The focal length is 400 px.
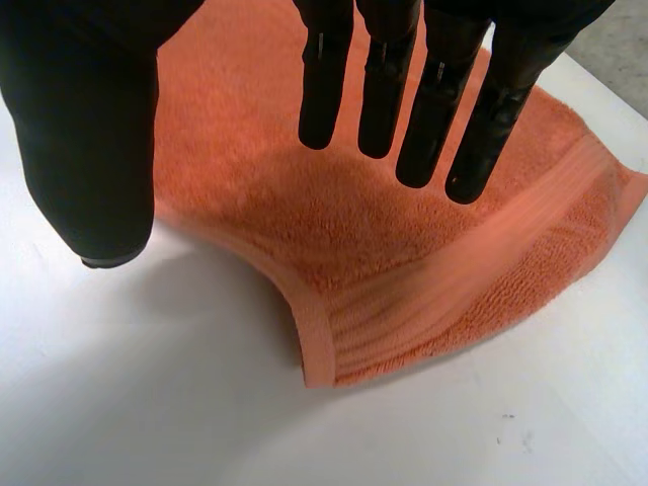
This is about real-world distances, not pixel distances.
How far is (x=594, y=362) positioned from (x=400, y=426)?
130 millimetres

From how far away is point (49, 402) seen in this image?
0.114 meters

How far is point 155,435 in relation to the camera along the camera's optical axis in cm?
11.8

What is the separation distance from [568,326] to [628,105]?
505 millimetres

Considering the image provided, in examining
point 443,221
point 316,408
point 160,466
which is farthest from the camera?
point 443,221

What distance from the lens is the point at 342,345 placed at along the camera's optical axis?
0.511 ft

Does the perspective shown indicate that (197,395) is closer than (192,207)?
Yes

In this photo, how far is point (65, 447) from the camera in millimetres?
109

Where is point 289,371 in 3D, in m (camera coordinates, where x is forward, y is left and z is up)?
(0.144, 0.011, -0.048)

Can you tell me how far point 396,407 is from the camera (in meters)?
0.152

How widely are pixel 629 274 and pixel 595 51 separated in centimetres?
45.4

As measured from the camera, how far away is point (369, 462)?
0.137 meters

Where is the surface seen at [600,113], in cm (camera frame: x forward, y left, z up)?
(47.1, -33.4, 15.0)

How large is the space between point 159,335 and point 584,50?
694mm

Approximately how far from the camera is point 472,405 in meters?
0.165

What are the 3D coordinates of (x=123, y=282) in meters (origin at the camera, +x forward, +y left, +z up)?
(0.141, 0.070, -0.015)

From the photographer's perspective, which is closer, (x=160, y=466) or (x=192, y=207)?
(x=160, y=466)

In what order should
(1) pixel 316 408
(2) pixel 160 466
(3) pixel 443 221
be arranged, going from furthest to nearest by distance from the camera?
(3) pixel 443 221
(1) pixel 316 408
(2) pixel 160 466

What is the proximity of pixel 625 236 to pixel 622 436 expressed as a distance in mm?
176

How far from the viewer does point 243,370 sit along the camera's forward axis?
13.9 centimetres

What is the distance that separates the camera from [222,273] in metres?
0.155
